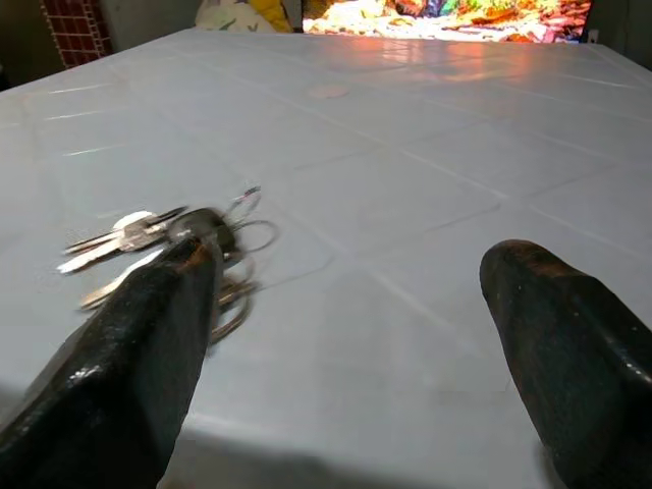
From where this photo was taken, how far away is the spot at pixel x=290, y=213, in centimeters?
~24.8 cm
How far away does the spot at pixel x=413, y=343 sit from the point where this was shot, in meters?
~0.169 m
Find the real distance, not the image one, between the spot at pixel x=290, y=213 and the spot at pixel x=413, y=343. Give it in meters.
~0.114 m
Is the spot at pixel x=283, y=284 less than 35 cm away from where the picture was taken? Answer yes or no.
Yes
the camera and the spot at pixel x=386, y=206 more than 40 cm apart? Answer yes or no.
No
